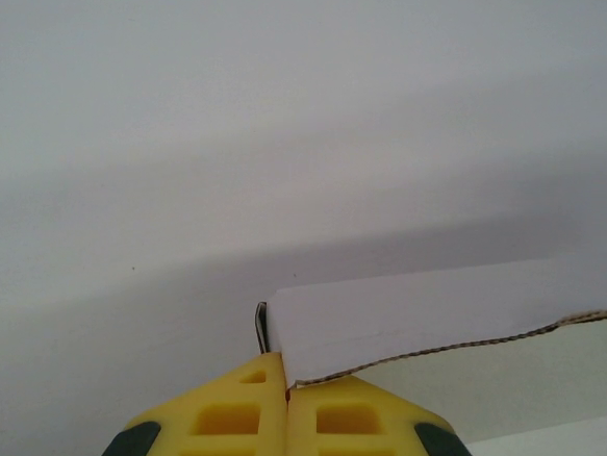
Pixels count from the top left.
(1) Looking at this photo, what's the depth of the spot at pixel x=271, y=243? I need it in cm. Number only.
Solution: 21.5
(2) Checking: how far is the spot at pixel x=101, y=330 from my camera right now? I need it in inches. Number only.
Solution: 7.1
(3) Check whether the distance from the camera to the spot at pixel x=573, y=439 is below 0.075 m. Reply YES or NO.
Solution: NO
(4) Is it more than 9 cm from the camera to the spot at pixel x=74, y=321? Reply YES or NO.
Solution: YES
